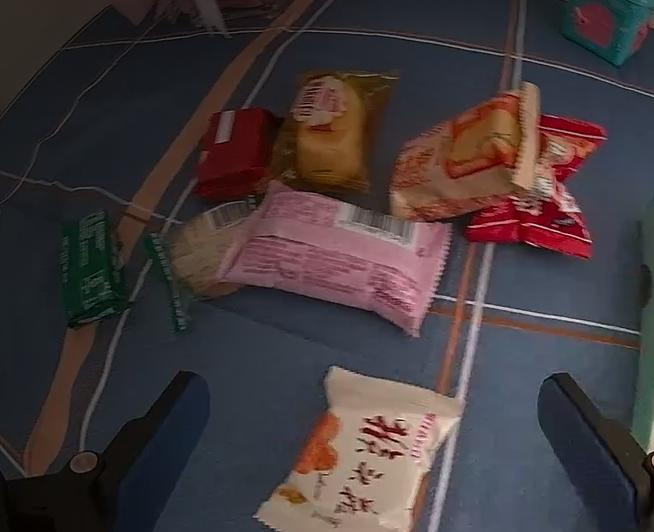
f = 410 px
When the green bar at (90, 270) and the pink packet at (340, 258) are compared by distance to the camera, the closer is the pink packet.
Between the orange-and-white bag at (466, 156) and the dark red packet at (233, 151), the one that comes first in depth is the orange-and-white bag.
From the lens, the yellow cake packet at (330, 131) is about 221 mm away.
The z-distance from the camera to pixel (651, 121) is 233 mm.
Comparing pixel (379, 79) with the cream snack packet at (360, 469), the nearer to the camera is the cream snack packet at (360, 469).
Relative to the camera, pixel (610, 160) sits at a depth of 223 mm.
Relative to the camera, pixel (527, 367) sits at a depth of 180 mm.
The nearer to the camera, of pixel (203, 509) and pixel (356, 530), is pixel (356, 530).
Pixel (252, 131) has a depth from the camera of 250 mm.
